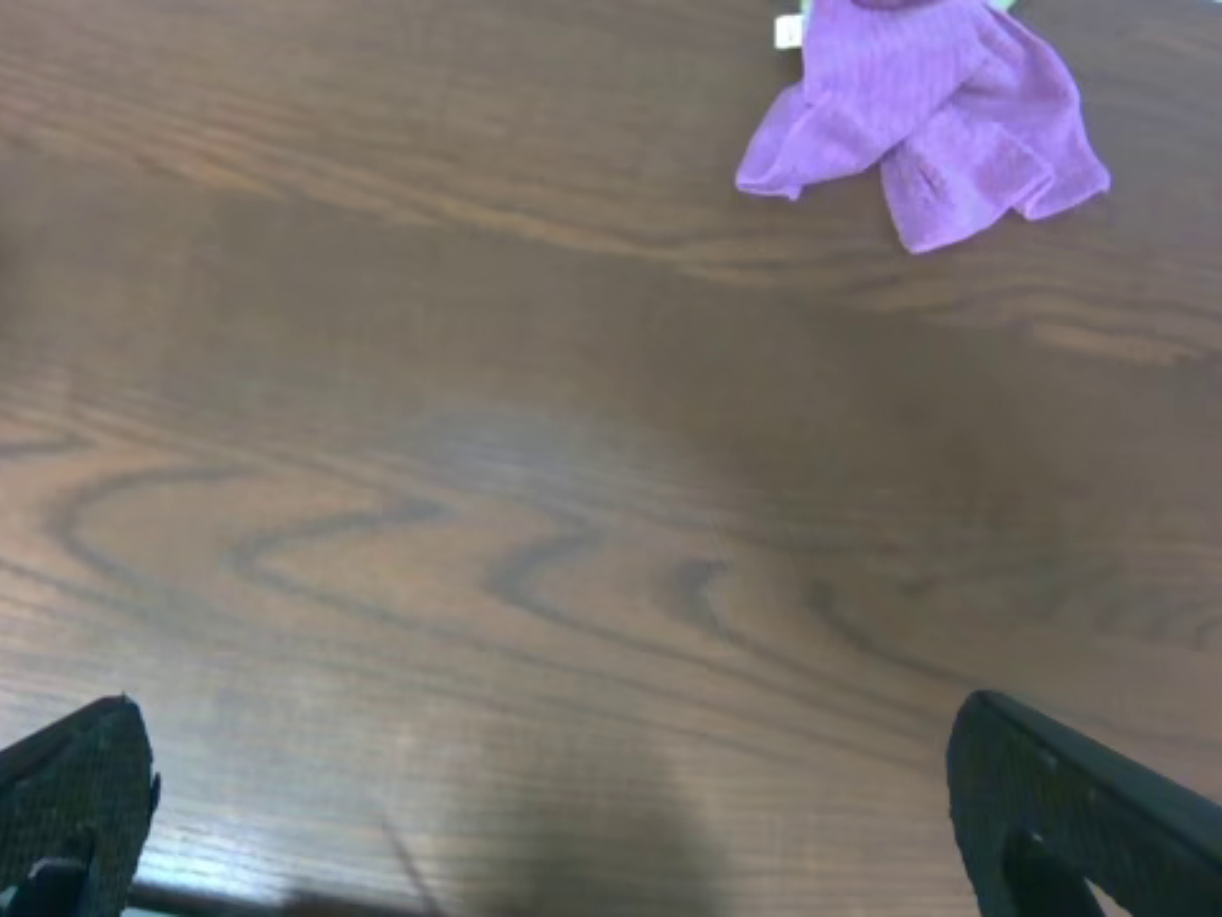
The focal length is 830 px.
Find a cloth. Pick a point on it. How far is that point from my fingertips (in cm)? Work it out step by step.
Where the fingertips would meet: pixel (535, 758), depth ~ 9.5 cm
Cloth: pixel (938, 90), depth ~ 52.3 cm
Ahead = object depth - fingertip depth = 52.3 - 9.5 = 42.8 cm
Right of the fingertips ~ 25.6 cm
Down from the fingertips ~ -26.7 cm
Distance = sqrt(ahead**2 + right**2 + down**2) = sqrt(42.8**2 + 25.6**2 + (-26.7)**2) = 56.6 cm
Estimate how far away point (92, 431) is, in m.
0.450
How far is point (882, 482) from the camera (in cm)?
47.3
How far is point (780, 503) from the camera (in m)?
0.464
